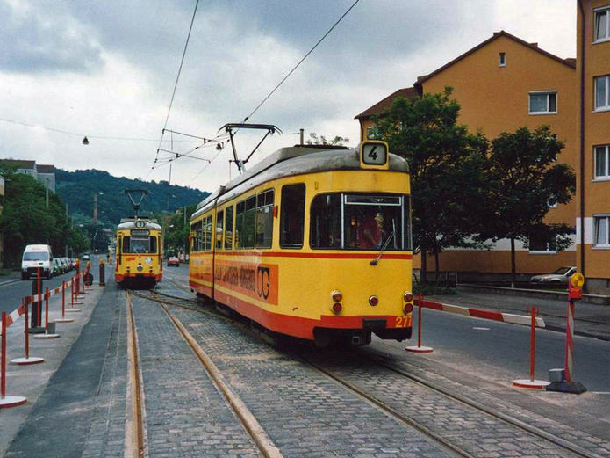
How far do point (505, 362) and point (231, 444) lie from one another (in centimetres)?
628

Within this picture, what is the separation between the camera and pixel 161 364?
10.0m

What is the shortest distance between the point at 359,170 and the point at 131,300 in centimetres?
1636

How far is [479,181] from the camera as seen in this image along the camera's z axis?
27.0 meters

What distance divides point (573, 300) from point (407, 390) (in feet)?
7.92

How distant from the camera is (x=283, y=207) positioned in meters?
10.3

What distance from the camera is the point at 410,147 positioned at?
26837 millimetres

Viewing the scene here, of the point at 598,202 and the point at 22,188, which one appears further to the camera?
the point at 22,188

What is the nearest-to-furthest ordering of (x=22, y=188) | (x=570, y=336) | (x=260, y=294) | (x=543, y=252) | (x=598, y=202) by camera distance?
(x=570, y=336), (x=260, y=294), (x=598, y=202), (x=543, y=252), (x=22, y=188)

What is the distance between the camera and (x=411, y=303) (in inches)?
379

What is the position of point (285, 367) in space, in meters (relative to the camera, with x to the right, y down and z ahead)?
(-0.28, 1.98, 9.84)

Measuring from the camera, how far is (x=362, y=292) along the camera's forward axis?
9.41 m

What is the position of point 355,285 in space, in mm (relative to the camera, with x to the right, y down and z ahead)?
(703, 775, 9407)

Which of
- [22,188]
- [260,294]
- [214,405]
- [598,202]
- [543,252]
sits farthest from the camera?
[22,188]

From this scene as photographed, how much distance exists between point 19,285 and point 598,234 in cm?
2915

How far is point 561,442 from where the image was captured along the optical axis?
230 inches

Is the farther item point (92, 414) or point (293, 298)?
point (293, 298)

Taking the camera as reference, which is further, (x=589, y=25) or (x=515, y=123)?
(x=515, y=123)

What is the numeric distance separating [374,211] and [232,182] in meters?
7.11

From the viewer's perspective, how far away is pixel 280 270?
33.4 ft

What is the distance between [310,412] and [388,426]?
930mm

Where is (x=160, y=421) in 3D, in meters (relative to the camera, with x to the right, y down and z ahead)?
(-1.39, 1.85, 6.61)

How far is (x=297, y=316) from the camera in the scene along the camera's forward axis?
9.75m
